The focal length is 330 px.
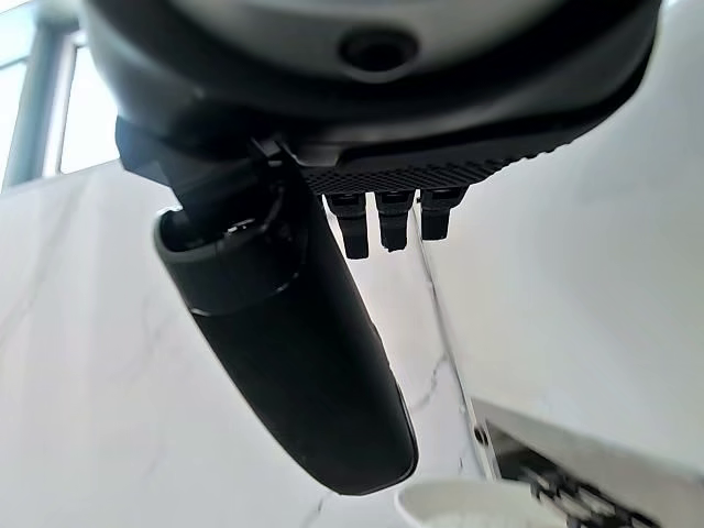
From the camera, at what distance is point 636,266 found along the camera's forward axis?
6.44 inches

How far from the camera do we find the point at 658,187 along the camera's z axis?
0.145 metres

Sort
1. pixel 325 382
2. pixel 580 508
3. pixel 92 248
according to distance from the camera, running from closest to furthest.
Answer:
1. pixel 325 382
2. pixel 580 508
3. pixel 92 248

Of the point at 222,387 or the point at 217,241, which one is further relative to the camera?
the point at 222,387

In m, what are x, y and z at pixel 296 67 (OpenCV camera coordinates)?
(-0.008, -0.029, 0.047)

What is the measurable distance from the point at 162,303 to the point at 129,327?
0.085 m

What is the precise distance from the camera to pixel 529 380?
1.036 ft

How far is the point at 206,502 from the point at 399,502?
18.19 inches

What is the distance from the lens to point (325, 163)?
0.058m

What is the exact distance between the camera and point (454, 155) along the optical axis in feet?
0.202

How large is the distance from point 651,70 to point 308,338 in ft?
0.617

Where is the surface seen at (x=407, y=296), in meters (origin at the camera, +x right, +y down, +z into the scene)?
(0.112, 0.042, 0.648)

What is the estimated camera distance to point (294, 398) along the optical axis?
0.073 meters

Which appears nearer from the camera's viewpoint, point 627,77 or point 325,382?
point 627,77

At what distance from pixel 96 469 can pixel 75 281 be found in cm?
40.1

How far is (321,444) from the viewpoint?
0.267ft

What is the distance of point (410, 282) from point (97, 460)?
0.689 meters

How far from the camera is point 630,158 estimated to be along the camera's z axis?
6.15 inches

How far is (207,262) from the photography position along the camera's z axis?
5.8 centimetres

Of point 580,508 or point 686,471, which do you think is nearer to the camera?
point 686,471

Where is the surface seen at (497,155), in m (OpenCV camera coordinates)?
(0.028, -0.022, 0.063)

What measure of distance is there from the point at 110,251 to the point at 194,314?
86.0cm

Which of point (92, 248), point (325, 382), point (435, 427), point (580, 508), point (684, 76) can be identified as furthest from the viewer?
point (92, 248)
